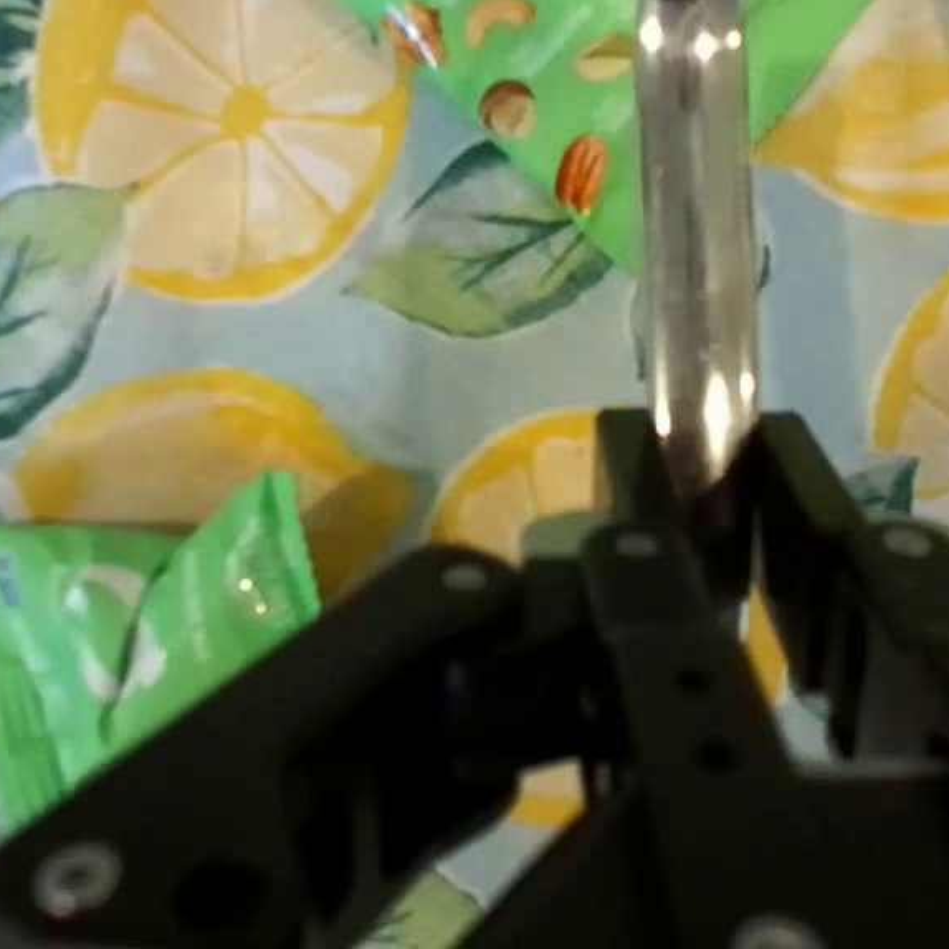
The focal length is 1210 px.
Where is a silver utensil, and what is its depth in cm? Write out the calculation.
Position in the image: (696, 189)
Edges: (641, 216), (755, 215)
Span in the image = √((755 − 641)² + (216 − 215)²) = 114 px
True span ≈ 1.5 cm
Depth = focal length × true span ÷ span in the image = 1210 × 1.5 ÷ 114 = 15.9 cm
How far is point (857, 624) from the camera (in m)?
0.122
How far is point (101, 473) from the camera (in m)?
0.237
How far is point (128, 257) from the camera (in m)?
0.239
